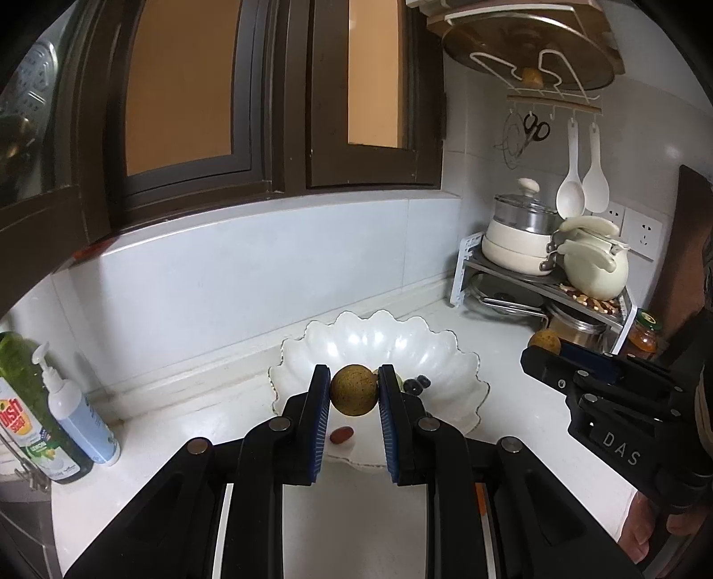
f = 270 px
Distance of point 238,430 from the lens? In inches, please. 12.5 in
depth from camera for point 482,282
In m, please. 0.672 m
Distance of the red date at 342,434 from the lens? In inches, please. 11.9 in
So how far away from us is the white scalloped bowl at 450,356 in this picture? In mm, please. 392 mm
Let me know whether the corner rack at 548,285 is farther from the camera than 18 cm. Yes
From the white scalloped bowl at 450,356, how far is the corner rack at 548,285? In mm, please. 271 mm
